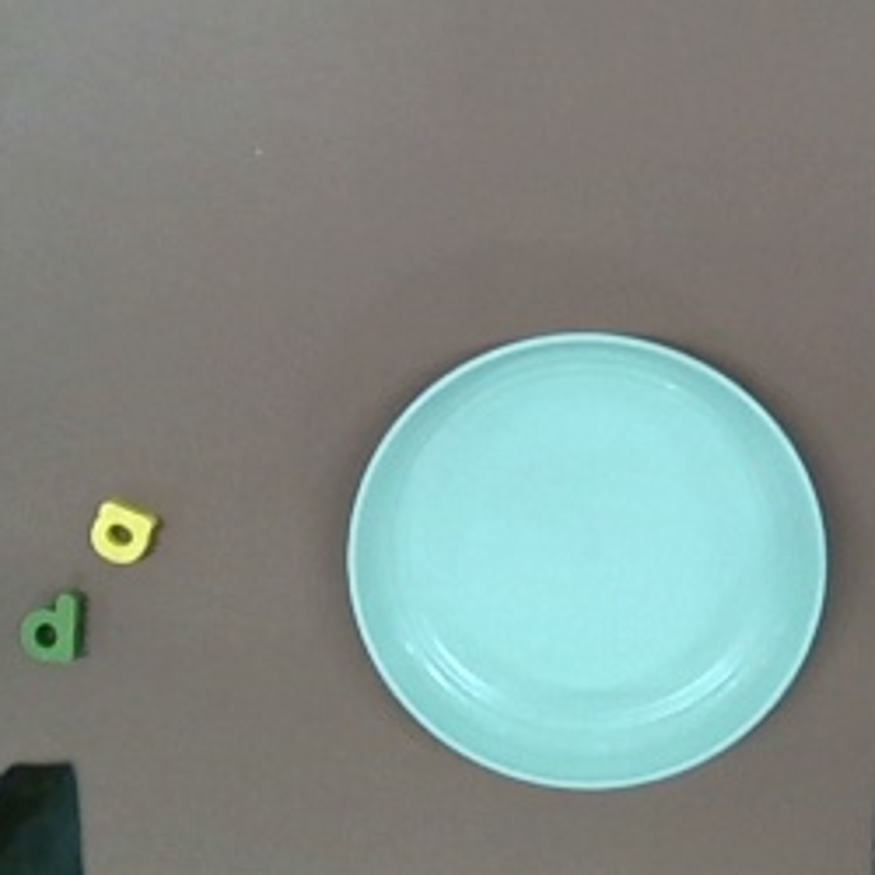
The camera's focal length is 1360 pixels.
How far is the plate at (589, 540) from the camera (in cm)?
56.9
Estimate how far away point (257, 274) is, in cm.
57.7
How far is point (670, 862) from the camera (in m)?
0.612
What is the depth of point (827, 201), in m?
0.559
